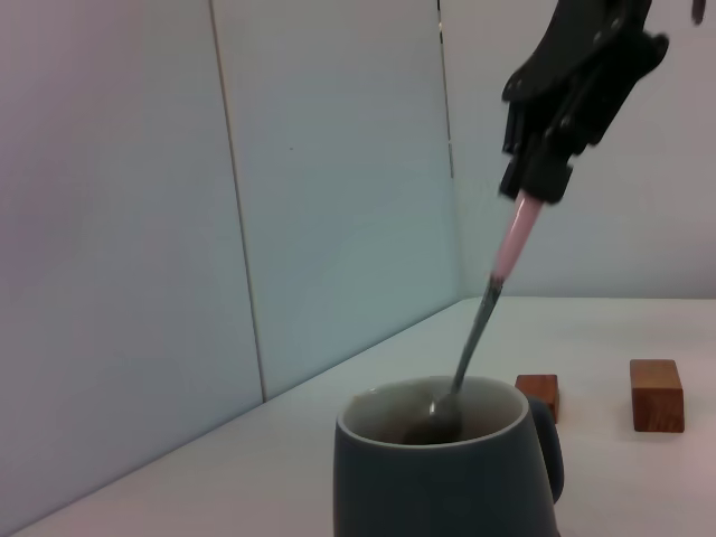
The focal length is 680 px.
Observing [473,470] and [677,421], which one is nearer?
[473,470]

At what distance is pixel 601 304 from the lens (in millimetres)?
708

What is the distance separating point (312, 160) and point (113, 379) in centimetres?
25.1

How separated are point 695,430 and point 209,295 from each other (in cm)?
33.0

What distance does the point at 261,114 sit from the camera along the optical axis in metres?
0.535

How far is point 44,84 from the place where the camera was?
1.302 ft

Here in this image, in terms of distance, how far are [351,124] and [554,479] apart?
15.91 inches

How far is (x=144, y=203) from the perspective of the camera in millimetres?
454

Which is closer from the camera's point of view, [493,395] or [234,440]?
[493,395]

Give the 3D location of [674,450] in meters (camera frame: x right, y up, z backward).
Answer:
(0.181, -0.100, -0.384)

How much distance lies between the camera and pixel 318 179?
1.949ft

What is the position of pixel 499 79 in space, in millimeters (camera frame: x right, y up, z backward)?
(161, 207, -739)

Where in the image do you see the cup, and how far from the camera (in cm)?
(431, 487), 22.3 cm

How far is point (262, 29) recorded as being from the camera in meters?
0.533

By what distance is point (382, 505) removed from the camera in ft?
0.753

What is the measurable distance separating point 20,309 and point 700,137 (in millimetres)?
602

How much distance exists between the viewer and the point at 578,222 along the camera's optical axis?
0.730m

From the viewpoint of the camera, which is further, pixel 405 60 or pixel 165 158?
pixel 405 60
